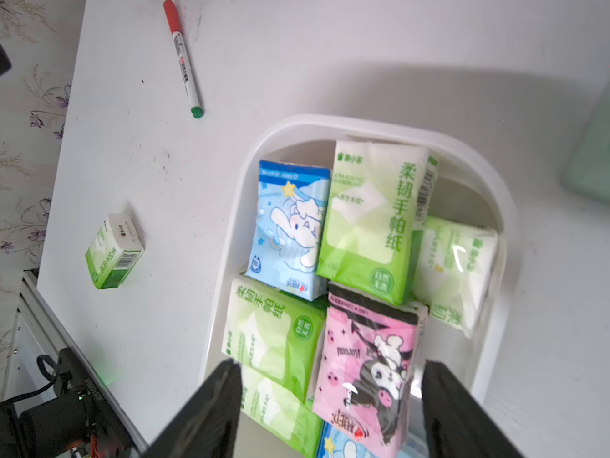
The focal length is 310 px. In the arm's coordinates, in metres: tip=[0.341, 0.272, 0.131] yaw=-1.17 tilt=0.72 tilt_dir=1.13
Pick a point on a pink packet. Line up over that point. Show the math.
Pink packet: at (368, 359)
Spot straight below the gripper: (389, 322)
Error right in the image: about -0.011 m
Error up in the image: about -0.018 m
Image right, in the arm's axes = (cos(yaw), sin(yaw)) = (cos(-1.17), sin(-1.17)) = (0.390, -0.921)
Image up, in the arm's axes = (-sin(yaw), cos(yaw)) = (0.921, 0.390)
Move = error right * image right + error up * image up = -0.011 * (0.390, -0.921) + (-0.018) * (0.921, 0.390) = (-0.021, 0.003) m
Goal = tip + move = (0.341, 0.272) + (-0.021, 0.003) = (0.320, 0.275) m
Distance to move = sqrt((-0.021)^2 + 0.003^2) = 0.021 m
Lined up before the move (within 0.02 m)? 0.021 >= 0.02, so no
